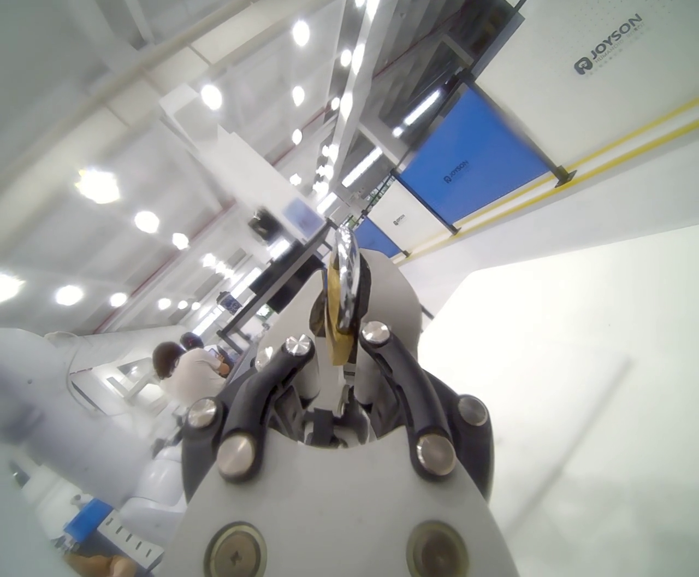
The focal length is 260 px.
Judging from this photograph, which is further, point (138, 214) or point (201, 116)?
point (138, 214)

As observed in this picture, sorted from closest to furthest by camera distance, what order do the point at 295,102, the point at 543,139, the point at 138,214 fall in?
1. the point at 543,139
2. the point at 138,214
3. the point at 295,102

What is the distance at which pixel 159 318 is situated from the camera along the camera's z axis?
4.750m

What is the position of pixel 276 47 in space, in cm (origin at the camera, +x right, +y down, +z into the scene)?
(-68.8, -232.9, 256.9)

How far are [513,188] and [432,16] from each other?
3537 mm

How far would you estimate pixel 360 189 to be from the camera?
5.553m

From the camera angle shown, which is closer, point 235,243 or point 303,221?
point 303,221

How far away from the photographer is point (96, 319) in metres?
3.572

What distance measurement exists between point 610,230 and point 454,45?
15.159ft

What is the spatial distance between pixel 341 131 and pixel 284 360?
16.446 feet

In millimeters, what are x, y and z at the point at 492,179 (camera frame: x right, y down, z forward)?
(1408, -921, 2439)

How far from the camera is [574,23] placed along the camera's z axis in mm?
1263

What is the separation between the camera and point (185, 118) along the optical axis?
6.529 ft

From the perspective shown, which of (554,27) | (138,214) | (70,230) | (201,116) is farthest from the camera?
(138,214)

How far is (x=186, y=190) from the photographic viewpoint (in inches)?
126.60

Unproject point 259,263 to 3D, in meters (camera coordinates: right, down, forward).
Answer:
(-1.724, -0.266, 5.345)

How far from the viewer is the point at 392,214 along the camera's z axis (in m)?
3.840

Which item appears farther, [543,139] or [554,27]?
[543,139]

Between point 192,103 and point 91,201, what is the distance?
1.422 m

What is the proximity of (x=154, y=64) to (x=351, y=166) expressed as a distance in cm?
408.2

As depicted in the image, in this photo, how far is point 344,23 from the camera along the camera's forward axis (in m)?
3.001

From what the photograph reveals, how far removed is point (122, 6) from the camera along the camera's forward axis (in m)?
1.567

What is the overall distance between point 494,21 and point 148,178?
202.06 inches
